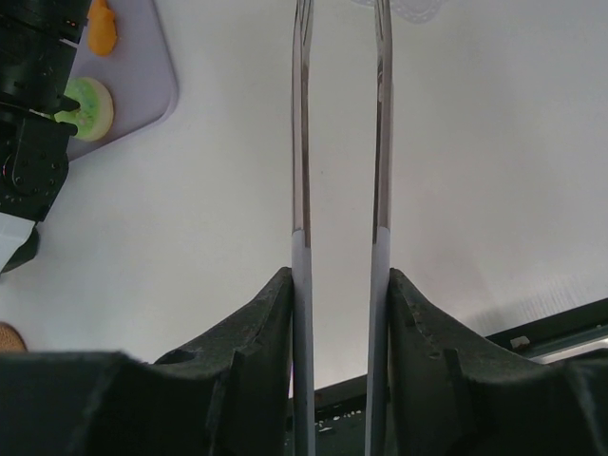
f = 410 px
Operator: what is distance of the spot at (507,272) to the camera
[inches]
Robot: 13.2
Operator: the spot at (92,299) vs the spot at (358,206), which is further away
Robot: spot at (92,299)
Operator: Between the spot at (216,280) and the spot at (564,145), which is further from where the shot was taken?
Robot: spot at (216,280)
